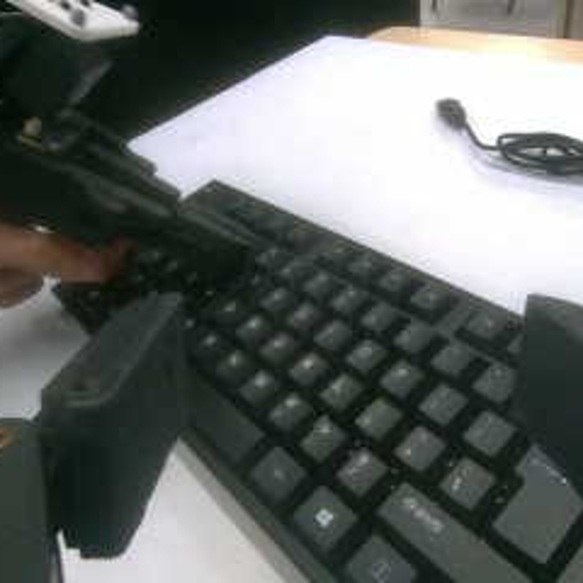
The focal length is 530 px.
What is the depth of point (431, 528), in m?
0.16
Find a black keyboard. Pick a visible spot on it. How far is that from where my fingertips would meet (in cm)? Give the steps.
Where the fingertips would meet: at (344, 322), depth ≈ 11.2 cm
Black keyboard: at (355, 436), depth ≈ 19.2 cm
Ahead = object depth - fingertip depth = 19.2 - 11.2 = 8.0 cm
Right of the fingertips ≈ 1.0 cm
Down from the fingertips ≈ 4.6 cm
Distance = sqrt(ahead^2 + right^2 + down^2) = sqrt(8.0^2 + 1.0^2 + 4.6^2) = 9.3 cm
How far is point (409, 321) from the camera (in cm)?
22.1
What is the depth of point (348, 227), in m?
0.32
